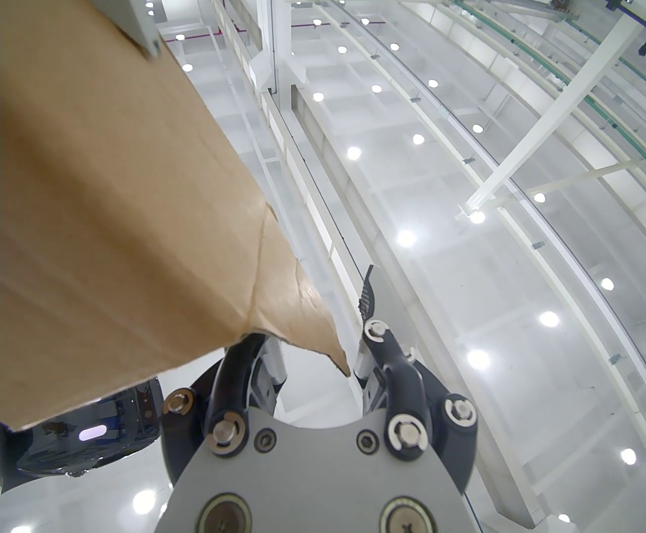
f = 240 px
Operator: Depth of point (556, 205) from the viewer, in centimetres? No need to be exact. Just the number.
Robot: 369
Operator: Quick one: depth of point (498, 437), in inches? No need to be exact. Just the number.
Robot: 114
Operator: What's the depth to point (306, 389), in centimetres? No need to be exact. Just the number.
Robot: 387
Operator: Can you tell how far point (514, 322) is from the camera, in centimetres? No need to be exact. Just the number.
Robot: 348
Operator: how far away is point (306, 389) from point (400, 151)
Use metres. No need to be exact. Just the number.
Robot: 4.66
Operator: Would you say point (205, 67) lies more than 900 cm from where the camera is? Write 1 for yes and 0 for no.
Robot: 0
